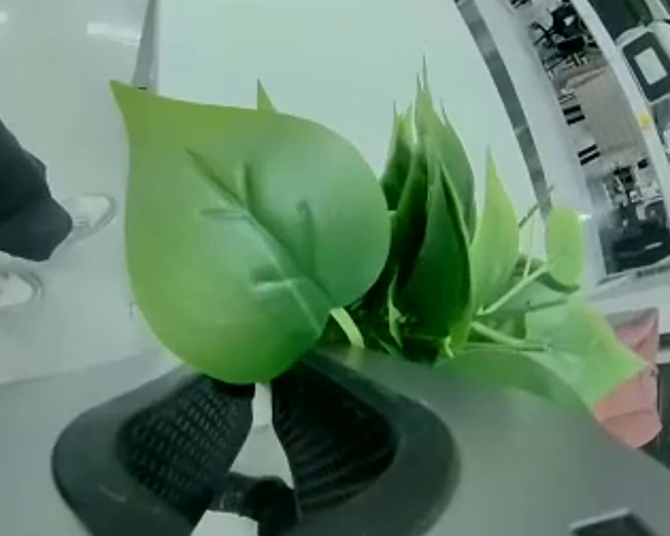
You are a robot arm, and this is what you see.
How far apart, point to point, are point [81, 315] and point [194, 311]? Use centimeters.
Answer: 88.8 cm
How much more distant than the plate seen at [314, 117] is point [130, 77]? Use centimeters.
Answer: not visible
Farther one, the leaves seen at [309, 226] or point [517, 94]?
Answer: point [517, 94]
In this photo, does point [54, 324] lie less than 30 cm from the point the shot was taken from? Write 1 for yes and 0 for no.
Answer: 0
